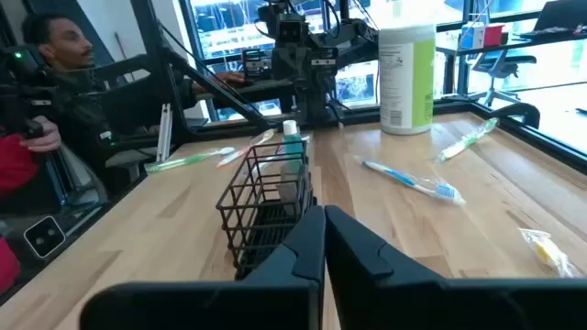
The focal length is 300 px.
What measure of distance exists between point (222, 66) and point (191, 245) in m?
3.73

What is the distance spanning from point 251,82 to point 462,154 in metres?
0.78

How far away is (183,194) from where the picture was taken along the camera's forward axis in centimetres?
50.9

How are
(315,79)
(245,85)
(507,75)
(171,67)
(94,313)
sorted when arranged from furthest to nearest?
(507,75) > (245,85) > (171,67) > (315,79) > (94,313)

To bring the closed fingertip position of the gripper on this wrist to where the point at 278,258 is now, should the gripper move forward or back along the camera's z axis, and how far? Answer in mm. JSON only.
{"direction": "back", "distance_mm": 43}

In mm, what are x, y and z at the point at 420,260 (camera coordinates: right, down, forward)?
(125, 100, 305)

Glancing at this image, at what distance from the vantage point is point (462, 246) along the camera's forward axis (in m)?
0.32

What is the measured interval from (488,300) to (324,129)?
0.69m

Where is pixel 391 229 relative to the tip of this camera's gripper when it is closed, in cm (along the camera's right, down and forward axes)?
(9.9, 6.1, 24.7)

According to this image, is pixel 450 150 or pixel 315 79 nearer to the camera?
pixel 450 150

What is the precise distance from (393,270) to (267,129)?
0.71 metres

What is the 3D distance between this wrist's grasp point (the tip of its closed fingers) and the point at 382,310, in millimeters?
57

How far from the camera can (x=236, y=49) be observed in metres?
3.64

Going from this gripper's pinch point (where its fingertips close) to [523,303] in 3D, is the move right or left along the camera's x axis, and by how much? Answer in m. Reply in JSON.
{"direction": "right", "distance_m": 0.016}

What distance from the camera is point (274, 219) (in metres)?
0.39

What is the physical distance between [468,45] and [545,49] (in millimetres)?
1732

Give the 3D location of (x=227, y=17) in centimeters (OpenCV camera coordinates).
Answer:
(-85.4, -173.4, 349.3)

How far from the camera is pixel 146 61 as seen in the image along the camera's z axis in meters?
0.76

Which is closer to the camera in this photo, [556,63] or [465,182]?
[465,182]

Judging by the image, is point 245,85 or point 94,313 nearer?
point 94,313

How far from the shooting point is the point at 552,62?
10.199 feet

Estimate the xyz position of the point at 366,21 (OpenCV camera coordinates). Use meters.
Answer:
(0.181, -0.388, 0.803)

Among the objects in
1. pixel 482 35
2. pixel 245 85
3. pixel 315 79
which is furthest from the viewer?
pixel 482 35

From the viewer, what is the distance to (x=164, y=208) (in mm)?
475

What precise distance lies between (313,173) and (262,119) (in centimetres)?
28.9

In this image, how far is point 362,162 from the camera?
52.6cm

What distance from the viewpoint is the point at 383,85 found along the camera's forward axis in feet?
2.02
